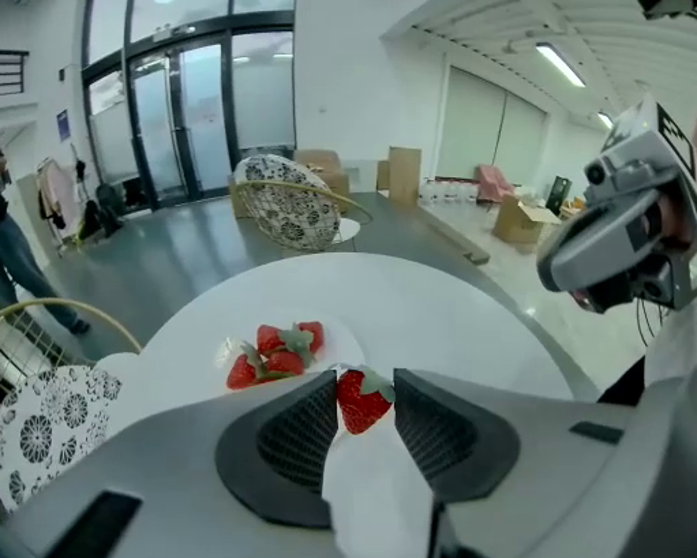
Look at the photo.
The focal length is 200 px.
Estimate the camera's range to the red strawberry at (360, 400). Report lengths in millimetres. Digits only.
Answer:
107
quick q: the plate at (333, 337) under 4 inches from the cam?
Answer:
no
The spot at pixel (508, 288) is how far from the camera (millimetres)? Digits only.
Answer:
1670
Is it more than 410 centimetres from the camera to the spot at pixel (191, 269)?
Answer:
no
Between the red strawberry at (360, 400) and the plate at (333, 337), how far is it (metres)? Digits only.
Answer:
0.111
